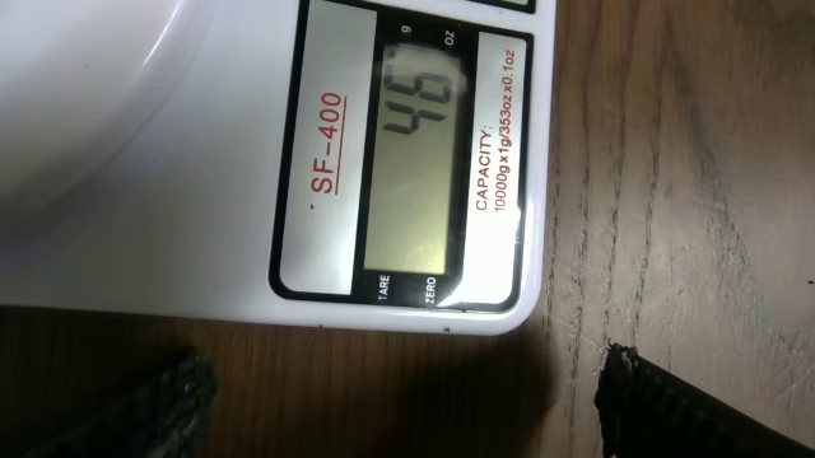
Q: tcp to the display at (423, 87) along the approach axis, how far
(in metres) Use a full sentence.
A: The approach depth from the fingertips to the display at (423, 87) is about 0.032 metres.
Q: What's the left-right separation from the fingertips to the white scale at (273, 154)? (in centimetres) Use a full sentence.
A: The TCP must translate sideways to align with the white scale at (273, 154), by 2.9 centimetres left.
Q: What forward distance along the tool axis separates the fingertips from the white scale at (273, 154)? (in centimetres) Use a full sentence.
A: Looking down the gripper's axis, the fingertips are behind the white scale at (273, 154) by 1.7 centimetres.
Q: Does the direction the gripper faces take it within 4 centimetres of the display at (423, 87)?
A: No.
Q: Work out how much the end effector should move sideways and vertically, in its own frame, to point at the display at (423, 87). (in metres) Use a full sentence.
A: The sideways and vertical offset from the gripper's axis to the display at (423, 87) is 0.004 metres right and 0.059 metres up.
